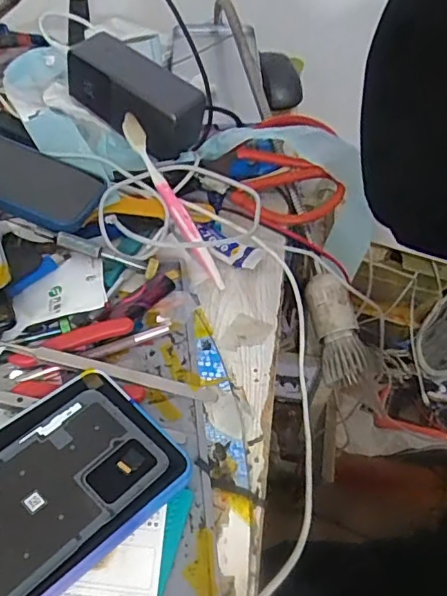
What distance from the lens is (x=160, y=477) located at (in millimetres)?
275

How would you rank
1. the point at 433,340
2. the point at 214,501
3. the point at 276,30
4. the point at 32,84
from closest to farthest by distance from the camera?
1. the point at 214,501
2. the point at 32,84
3. the point at 276,30
4. the point at 433,340

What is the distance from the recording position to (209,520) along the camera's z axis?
28.1 cm

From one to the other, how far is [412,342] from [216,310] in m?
0.69

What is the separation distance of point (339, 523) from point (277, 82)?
0.79 metres

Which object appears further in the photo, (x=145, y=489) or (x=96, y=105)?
(x=96, y=105)

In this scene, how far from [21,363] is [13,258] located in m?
0.10

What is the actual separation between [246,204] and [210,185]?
0.123 ft

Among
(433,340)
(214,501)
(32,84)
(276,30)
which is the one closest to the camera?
(214,501)

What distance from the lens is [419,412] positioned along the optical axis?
875 mm

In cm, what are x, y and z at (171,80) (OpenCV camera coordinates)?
(-5.0, -19.3, 49.3)

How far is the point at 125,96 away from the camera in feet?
1.54

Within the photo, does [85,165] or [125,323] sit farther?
[85,165]

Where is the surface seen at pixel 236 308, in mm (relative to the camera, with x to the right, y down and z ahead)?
(9, 10, 413)

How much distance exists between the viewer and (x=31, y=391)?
12.53 inches

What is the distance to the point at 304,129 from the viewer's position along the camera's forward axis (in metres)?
0.51

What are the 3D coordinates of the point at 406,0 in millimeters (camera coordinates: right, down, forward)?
(90, -146, 294)

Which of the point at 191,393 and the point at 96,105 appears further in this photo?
the point at 96,105

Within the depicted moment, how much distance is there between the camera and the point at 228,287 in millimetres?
428

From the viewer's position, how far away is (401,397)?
0.90 meters

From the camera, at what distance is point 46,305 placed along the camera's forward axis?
1.184 ft

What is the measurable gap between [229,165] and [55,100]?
7.25 inches

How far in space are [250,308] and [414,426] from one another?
565 millimetres
